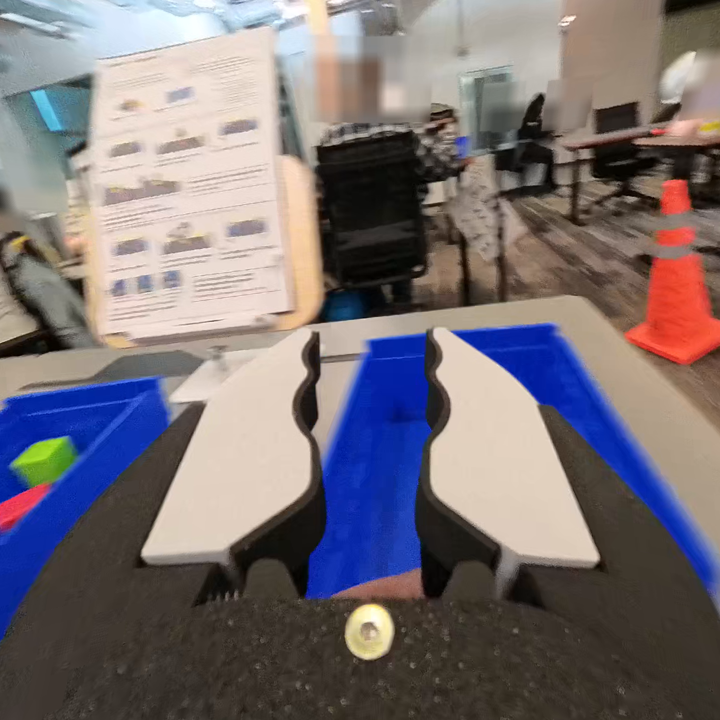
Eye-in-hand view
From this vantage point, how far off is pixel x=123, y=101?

595 mm.

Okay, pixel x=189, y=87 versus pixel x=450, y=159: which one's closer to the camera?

Pixel x=189, y=87.

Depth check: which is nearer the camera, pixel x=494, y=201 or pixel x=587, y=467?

Pixel x=587, y=467.

